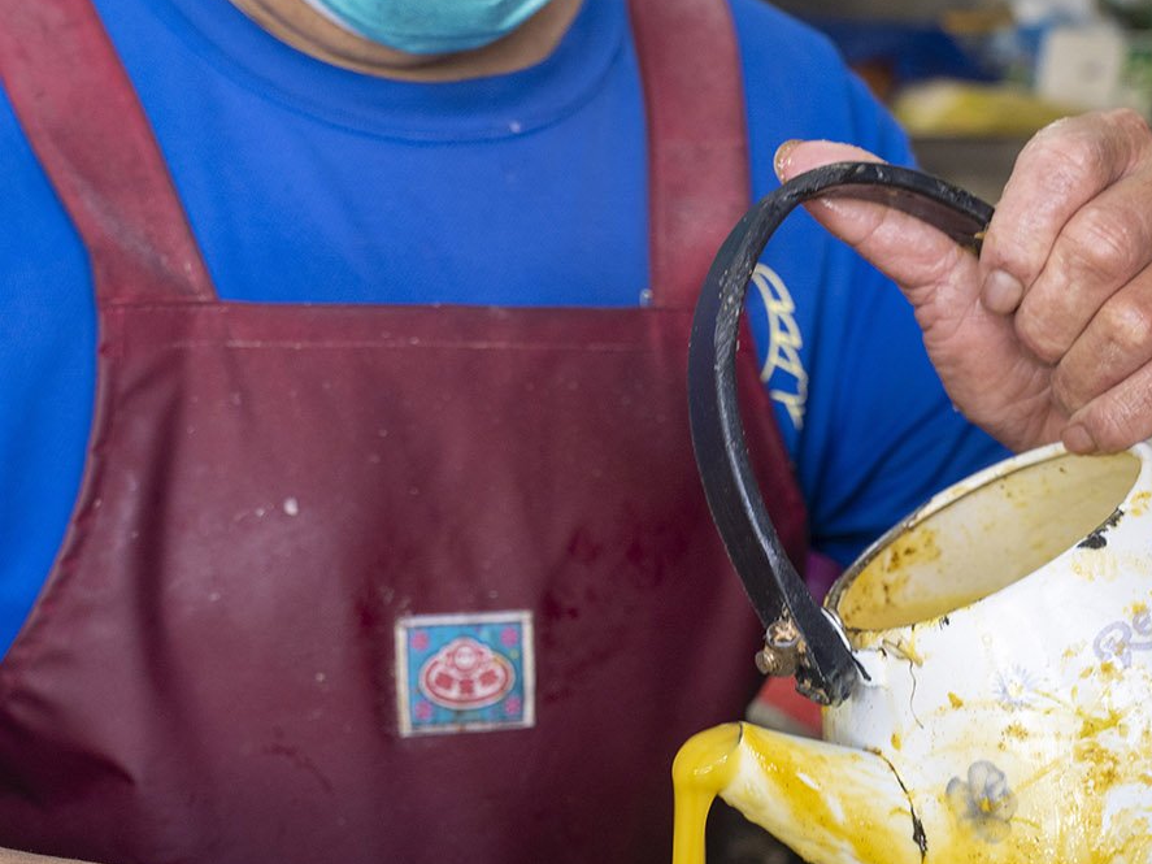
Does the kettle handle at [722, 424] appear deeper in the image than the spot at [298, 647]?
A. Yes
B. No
B
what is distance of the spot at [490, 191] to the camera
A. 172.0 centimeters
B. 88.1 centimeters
B
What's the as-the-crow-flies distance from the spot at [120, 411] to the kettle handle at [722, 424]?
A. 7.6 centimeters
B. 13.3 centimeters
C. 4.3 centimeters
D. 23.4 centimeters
D
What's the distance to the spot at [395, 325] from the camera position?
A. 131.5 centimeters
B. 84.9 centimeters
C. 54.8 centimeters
B
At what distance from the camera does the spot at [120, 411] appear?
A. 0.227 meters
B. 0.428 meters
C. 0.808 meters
C
